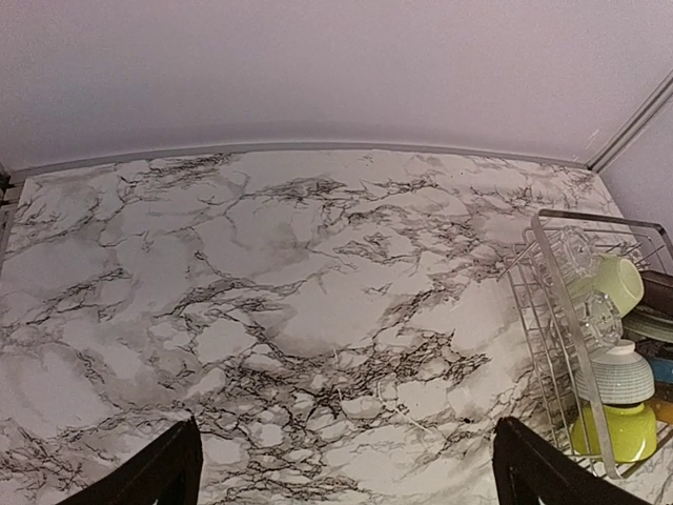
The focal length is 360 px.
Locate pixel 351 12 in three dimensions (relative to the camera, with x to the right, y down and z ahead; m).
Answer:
(0.010, -0.273, 0.327)

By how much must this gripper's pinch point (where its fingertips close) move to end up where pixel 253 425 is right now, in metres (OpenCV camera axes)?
(-0.080, 0.094, 0.194)

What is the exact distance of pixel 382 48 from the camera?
1.242ft

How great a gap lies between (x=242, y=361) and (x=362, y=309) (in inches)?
5.26

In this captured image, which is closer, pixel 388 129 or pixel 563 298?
pixel 563 298

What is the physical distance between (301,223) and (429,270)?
0.529ft

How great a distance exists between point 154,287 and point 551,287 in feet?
1.68

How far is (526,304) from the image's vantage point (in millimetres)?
431

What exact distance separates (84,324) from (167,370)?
10.2 centimetres

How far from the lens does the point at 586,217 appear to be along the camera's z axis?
1.274 feet

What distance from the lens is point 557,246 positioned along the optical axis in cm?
33.8

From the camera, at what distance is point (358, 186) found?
1.491ft

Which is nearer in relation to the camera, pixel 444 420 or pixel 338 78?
pixel 444 420

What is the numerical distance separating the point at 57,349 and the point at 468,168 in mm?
602

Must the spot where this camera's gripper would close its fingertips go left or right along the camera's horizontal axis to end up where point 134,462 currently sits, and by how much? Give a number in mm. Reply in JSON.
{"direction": "left", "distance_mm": 51}

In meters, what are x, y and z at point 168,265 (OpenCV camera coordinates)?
(-0.180, 0.006, 0.338)

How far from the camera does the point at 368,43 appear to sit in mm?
369

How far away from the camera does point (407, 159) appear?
50.8 centimetres

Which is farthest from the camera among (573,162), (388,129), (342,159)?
(573,162)

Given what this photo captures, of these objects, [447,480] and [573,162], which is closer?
[447,480]

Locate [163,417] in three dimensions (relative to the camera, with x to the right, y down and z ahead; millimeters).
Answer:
(-160, 140, 268)

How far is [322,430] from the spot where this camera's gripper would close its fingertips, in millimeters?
231

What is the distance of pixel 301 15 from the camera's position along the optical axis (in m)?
0.32

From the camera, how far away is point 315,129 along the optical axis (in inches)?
18.62

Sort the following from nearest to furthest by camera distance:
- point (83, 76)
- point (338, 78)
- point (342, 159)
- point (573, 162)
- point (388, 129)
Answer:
point (83, 76)
point (338, 78)
point (342, 159)
point (388, 129)
point (573, 162)

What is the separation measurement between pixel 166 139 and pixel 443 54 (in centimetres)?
38.0

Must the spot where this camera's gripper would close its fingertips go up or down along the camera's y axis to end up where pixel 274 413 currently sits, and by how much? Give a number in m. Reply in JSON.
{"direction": "down", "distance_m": 0.086}
